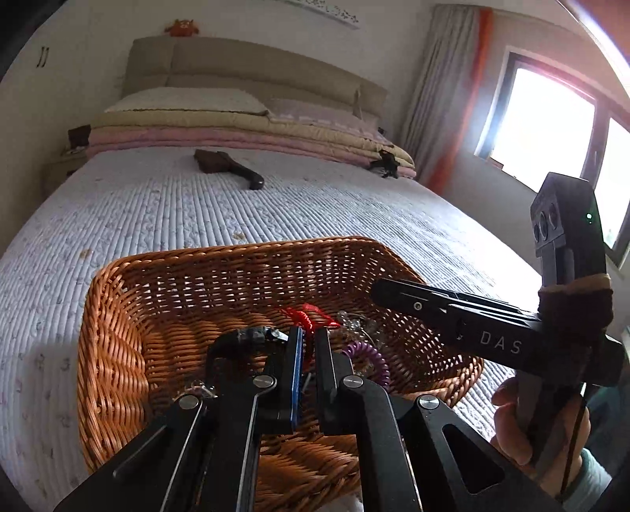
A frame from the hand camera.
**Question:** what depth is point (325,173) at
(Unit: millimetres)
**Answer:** Roughly 811 mm

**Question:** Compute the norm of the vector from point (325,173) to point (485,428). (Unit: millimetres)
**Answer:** Roughly 833 mm

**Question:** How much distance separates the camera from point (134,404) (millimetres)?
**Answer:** Roughly 104 mm

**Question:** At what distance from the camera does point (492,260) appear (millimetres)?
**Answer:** Roughly 620 mm

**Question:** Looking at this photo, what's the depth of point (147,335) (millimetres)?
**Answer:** Roughly 161 mm

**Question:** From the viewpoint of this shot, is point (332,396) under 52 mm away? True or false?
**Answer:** False

